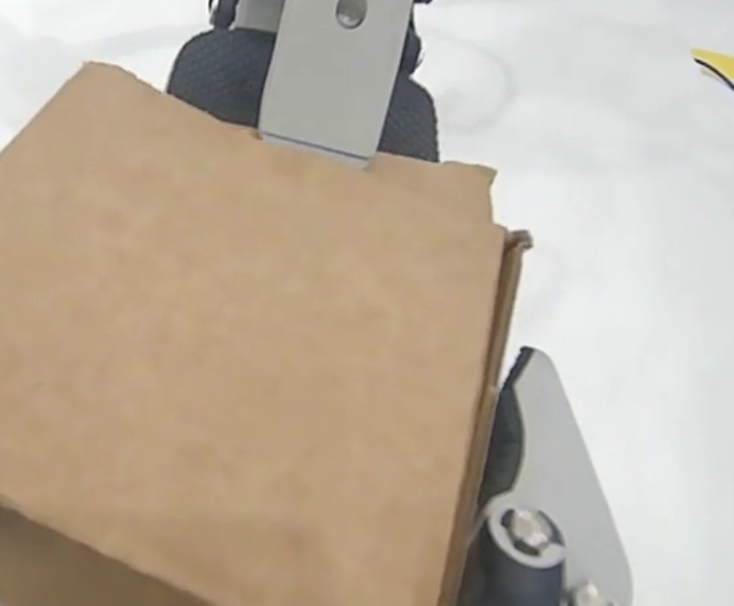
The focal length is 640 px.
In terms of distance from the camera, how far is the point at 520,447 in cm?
10.3

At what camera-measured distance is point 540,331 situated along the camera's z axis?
0.22 meters

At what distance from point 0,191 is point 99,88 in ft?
0.10

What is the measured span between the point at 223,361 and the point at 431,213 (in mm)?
49

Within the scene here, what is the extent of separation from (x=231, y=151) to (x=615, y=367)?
0.506 feet

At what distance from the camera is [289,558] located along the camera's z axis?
2.89 inches

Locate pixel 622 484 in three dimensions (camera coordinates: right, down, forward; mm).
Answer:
(68, 50, 196)

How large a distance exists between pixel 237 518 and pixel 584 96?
286mm

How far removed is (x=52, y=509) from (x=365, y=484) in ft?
0.13

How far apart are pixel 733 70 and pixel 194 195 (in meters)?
1.89

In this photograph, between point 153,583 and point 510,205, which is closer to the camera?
point 153,583

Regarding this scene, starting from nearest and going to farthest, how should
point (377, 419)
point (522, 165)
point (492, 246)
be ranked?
point (377, 419) < point (492, 246) < point (522, 165)

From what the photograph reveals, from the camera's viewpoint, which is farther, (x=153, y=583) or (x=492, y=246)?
(x=492, y=246)

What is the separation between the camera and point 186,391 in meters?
0.08

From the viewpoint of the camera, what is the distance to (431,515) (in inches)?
3.31

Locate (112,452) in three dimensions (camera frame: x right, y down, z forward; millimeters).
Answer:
(-30, 18, 72)

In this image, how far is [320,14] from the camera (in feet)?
0.38

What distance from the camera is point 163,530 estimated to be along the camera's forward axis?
0.07 meters

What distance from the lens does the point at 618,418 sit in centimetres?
21.0

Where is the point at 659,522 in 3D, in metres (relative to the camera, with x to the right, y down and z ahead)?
(0.077, 0.059, 0.193)

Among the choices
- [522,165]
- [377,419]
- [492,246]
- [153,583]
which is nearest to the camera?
[153,583]

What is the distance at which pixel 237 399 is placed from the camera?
0.08 meters
